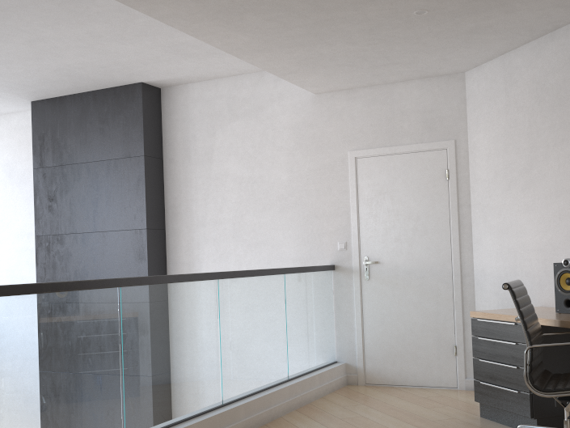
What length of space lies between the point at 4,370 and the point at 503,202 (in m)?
3.95

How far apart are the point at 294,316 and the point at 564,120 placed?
2526mm

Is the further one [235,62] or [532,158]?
[235,62]

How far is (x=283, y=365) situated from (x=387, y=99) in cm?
255

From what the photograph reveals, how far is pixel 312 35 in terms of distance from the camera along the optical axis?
4.98 metres

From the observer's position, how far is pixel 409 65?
5875mm

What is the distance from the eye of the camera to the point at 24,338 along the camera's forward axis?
10.7 feet

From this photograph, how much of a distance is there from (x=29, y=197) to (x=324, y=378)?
4.29 metres

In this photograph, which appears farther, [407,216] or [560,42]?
[407,216]

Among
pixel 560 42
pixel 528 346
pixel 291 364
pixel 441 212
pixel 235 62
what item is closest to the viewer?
pixel 528 346

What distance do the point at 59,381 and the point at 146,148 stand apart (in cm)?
410

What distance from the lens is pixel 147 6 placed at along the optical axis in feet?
14.2

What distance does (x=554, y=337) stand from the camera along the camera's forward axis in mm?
4511

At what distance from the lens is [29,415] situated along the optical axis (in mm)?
3269

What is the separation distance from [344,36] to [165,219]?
3217 mm

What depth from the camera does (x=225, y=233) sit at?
7.13 meters

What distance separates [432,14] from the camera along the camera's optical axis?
465 cm

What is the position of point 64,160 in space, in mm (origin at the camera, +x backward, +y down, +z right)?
(-7684, -566, -2350)

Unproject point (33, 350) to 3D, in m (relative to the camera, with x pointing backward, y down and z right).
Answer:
(-3.32, 0.64, -1.17)

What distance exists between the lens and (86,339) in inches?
143

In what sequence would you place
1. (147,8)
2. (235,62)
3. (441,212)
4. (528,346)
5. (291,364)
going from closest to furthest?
1. (528,346)
2. (147,8)
3. (291,364)
4. (441,212)
5. (235,62)

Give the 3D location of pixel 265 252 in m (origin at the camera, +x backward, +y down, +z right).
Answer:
(-6.93, 0.38, -0.19)

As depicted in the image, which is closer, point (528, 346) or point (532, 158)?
point (528, 346)
